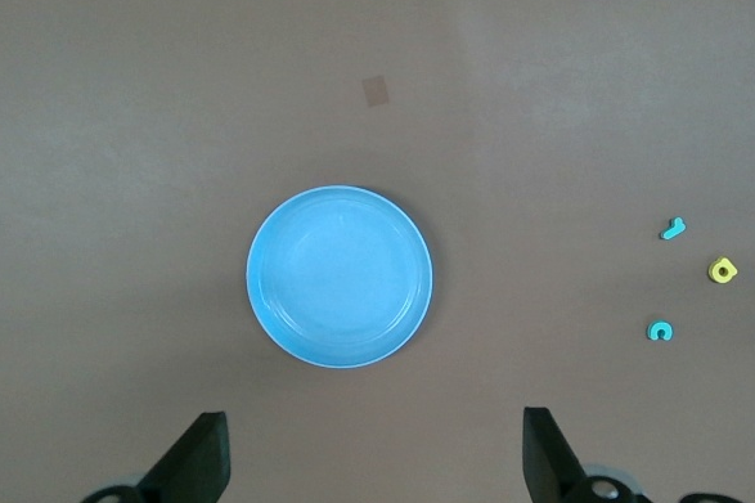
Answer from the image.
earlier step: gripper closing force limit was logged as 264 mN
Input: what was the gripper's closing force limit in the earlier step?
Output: it was logged as 264 mN.
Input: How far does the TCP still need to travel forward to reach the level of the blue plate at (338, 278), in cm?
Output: 38.2 cm
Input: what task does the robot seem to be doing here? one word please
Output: sorting
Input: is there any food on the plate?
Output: no, the plate is empty.
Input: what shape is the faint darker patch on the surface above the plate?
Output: a small tilted rectangle
